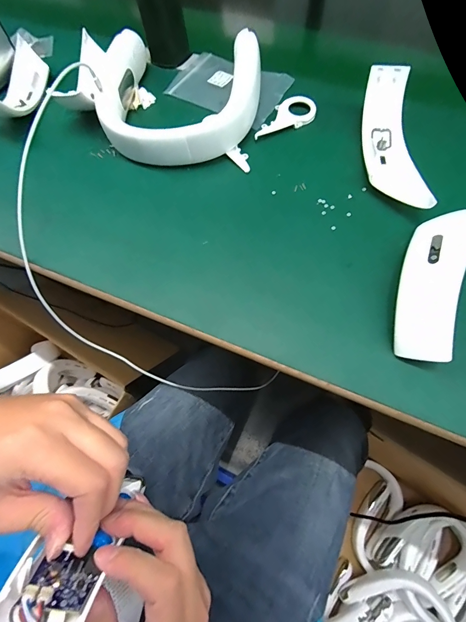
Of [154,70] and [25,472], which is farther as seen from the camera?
[154,70]

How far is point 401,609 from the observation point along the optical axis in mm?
774

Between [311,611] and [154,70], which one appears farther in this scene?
[154,70]

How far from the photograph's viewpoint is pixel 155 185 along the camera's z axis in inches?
15.82

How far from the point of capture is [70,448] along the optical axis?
18.9cm

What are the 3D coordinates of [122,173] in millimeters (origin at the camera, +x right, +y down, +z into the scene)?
(-136, -170, 401)

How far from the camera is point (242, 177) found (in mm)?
378

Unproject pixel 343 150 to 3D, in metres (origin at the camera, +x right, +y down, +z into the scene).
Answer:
(0.128, -0.187, 0.379)

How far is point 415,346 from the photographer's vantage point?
0.270 metres

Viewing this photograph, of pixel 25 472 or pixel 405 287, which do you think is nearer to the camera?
pixel 25 472

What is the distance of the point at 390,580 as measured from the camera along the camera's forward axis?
28.78 inches

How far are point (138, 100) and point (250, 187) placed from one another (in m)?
0.209

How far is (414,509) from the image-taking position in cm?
81.1

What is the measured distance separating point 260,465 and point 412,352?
30.4 cm

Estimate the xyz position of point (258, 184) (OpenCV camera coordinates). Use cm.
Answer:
(2.9, -14.5, 37.3)

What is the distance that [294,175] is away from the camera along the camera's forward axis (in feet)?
1.221

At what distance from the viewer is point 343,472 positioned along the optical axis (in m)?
0.462

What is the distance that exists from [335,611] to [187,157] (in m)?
1.032

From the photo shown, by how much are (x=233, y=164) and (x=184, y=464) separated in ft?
1.262

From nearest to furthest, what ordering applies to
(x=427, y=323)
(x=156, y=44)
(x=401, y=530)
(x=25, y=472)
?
(x=25, y=472), (x=427, y=323), (x=156, y=44), (x=401, y=530)

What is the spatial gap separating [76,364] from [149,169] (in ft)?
2.305

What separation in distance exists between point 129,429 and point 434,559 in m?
0.866

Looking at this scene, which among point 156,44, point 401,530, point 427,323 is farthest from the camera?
point 401,530
